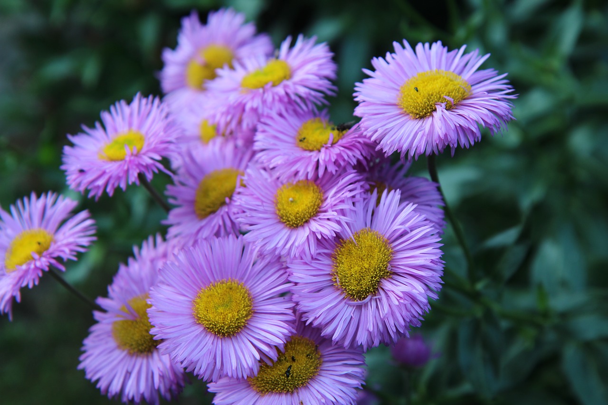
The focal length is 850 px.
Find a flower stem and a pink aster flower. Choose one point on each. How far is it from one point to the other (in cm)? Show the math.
Flower stem: pixel (453, 221), depth: about 23.5 cm
Pink aster flower: pixel (431, 99), depth: about 21.4 cm
Difference across the image: about 3.2 cm
Depth difference = 23.5 - 21.4 = 2.1 cm
Straight-line distance = sqrt(difference across the image^2 + depth difference^2) = sqrt(3.2^2 + 2.1^2) = 3.8 cm
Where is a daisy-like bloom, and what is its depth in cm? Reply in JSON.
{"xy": [131, 335], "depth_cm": 23.2}
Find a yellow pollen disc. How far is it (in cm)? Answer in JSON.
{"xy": [289, 368], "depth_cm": 21.2}
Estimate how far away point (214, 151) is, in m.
0.25
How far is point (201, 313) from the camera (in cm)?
21.5
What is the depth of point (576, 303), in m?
0.30
